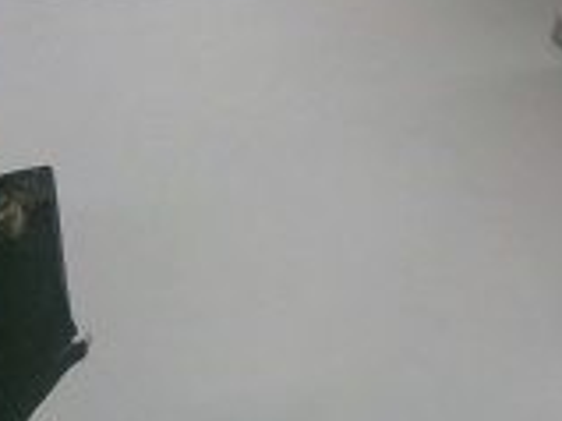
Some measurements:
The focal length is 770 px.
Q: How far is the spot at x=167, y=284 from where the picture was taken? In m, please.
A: 0.203m.
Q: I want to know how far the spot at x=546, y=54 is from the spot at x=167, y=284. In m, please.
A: 0.210m.
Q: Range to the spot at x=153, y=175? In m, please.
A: 0.246m.
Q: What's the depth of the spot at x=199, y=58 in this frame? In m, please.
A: 0.321m.
